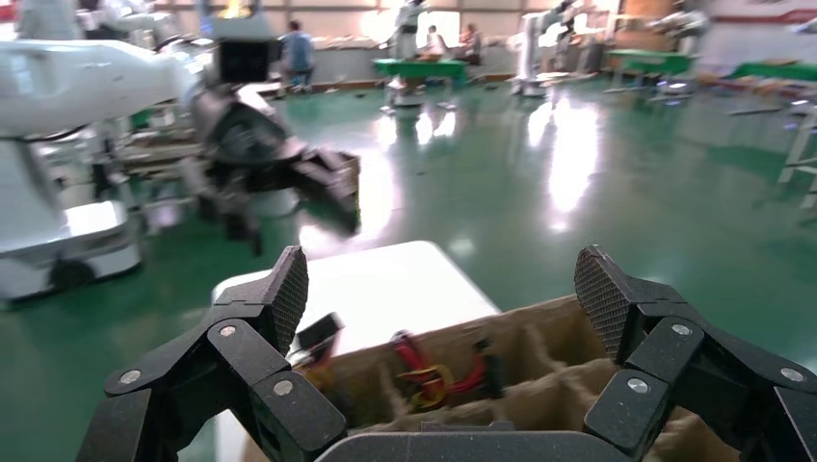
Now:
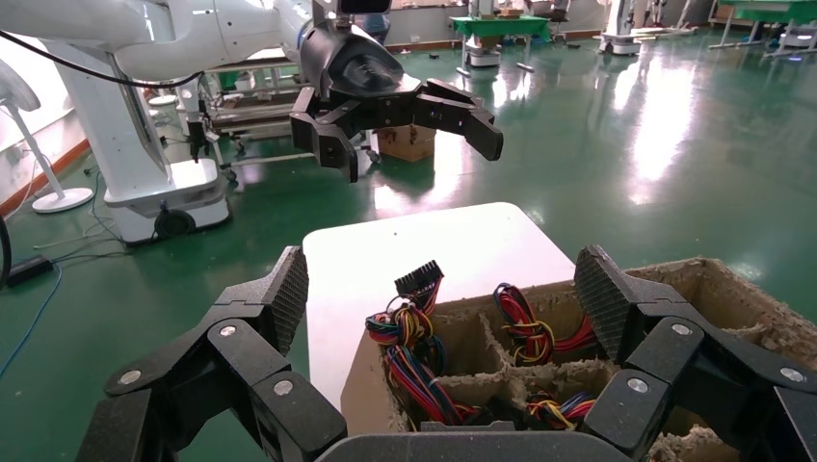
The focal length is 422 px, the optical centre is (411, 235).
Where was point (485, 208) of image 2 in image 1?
[404, 247]
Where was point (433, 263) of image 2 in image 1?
[332, 315]
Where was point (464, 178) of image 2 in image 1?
[394, 213]
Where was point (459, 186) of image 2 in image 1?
[388, 222]
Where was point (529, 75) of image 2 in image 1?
[452, 114]
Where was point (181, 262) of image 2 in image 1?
[81, 316]
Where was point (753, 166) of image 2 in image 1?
[648, 196]
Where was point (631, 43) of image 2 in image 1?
[539, 87]
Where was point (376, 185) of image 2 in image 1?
[302, 224]
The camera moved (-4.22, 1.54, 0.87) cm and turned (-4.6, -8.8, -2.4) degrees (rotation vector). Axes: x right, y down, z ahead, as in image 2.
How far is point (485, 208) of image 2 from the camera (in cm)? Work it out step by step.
Match in image 1: (404, 247)
Lens distortion: small
Corrected for the turn = (404, 247) rotated by (4.6, 8.8, 2.4) degrees = (469, 214)
Parallax in x = 469 - 485 = -16 px
Pixels from centre = 469 - 411 = 58 px
Depth = (focal length × move right - pixels from centre × move ahead) / parallax = (422 × (-4.22) - 58 × 0.87) / (-16) = (-1780.84 - 50.46) / (-16) = -1831.3 / (-16) = 114.5 cm
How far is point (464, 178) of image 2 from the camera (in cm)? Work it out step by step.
Match in image 1: (394, 213)
Lens distortion: small
Corrected for the turn = (394, 213) rotated by (4.6, 8.8, 2.4) degrees = (461, 179)
Parallax in x = 461 - 464 = -3 px, too small to triangulate
Depth ≈ 290.9 cm
